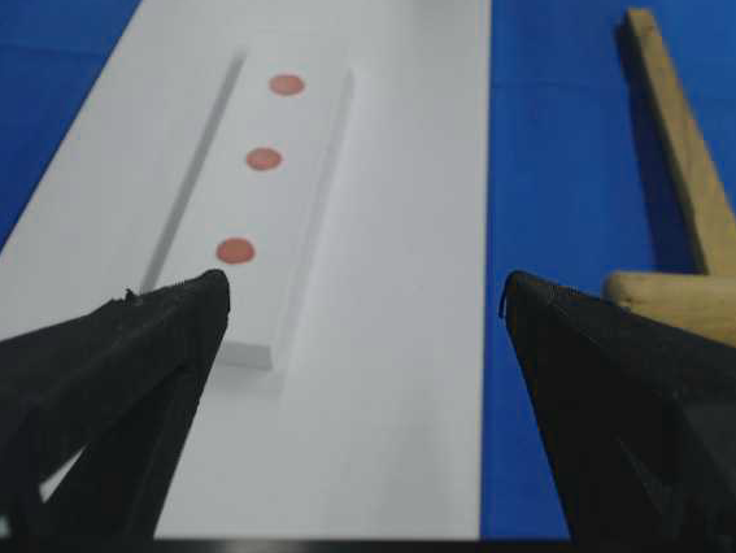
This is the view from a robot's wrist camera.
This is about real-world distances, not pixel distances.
The point at column 113, row 55 and the point at column 186, row 30 sit about 4.9cm from each other.
From where the picture was taken, the point at column 133, row 212 is about 41.1cm away.
Comparing how far the point at column 696, row 226 and the point at column 362, row 27 are from the camera, the farther is the point at column 362, row 27.
The distance between the lens and the point at column 113, row 55 is 49.9cm.
The depth of the point at column 186, row 30 is 51.7cm.
In the real scene, the point at column 641, row 36 and the point at column 447, row 122 are separated by 15.0cm, point to point.
